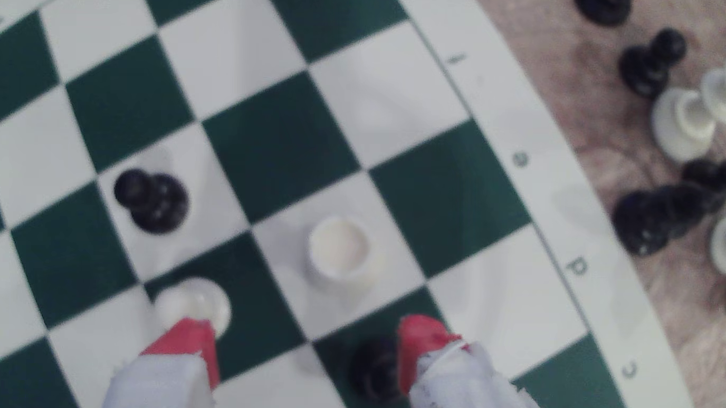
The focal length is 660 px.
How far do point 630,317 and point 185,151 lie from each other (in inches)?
5.70

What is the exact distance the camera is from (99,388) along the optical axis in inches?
6.86

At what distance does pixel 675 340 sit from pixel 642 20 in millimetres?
111

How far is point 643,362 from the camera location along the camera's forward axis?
17.9 cm

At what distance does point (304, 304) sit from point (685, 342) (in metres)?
0.122

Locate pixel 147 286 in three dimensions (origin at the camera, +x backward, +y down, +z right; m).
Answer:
(-0.181, 0.024, -0.063)

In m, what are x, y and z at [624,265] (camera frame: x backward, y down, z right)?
(-0.185, 0.019, 0.081)

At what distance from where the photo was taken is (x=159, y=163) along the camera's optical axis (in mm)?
189

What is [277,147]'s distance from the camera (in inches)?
7.52

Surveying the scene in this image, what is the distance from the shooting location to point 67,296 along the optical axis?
18.0 cm

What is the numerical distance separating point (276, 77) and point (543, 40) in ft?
0.286

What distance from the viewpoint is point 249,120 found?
0.631ft

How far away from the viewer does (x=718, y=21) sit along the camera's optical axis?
0.673 feet

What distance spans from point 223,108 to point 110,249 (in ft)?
0.181

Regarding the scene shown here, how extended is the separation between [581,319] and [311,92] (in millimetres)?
106

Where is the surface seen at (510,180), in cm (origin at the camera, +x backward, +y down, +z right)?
(-19.0, -0.7, 4.4)

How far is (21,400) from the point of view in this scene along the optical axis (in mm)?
172

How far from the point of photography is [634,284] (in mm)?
184
